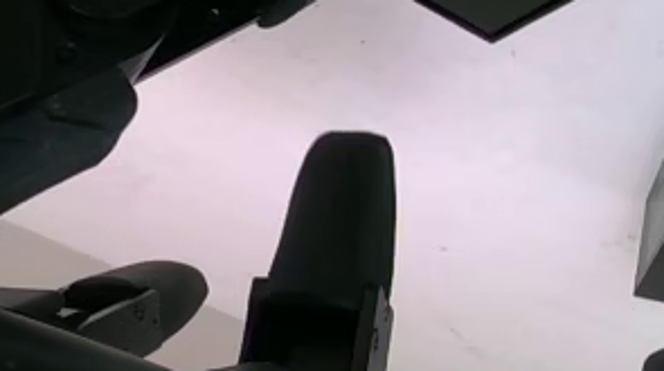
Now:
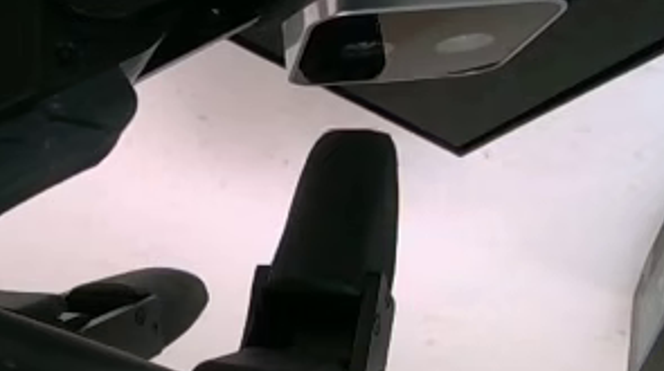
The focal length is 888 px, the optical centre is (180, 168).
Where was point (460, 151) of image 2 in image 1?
[492, 38]
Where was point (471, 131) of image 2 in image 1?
[505, 16]
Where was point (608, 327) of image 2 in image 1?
[620, 231]
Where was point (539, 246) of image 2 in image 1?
[557, 147]
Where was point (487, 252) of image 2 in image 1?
[506, 155]
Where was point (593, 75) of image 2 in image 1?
out of view
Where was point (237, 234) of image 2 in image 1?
[260, 136]
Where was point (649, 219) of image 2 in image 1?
out of view
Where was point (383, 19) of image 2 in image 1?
out of view
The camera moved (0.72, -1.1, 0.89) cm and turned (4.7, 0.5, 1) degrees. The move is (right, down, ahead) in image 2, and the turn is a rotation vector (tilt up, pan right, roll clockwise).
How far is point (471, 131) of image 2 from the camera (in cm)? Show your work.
Match in image 1: (505, 16)
Lens distortion: small
Corrected for the turn = (505, 16) rotated by (-4.7, -0.5, -1) degrees = (491, 85)
Disparity in y = 85 - 131 = -46 px
Pixels from centre = 85 - 168 = -83 px
Depth = (focal length * move down - pixels from centre * move ahead) / disparity = (888 * (-1.1) - (-83) * 0.89) / (-46) = (-976.8 - (-73.87)) / (-46) = -902.93 / (-46) = 19.6 cm
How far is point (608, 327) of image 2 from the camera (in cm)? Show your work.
Match in image 1: (620, 231)
Lens distortion: small
Corrected for the turn = (620, 231) rotated by (-4.7, -0.5, -1) degrees = (616, 297)
Disparity in y = 297 - 327 = -30 px
Pixels from centre = 297 - 168 = 129 px
Depth = (focal length * move down - pixels from centre * move ahead) / disparity = (888 * (-1.1) - 129 * 0.89) / (-30) = (-976.8 - 114.81) / (-30) = -1091.61 / (-30) = 36.4 cm
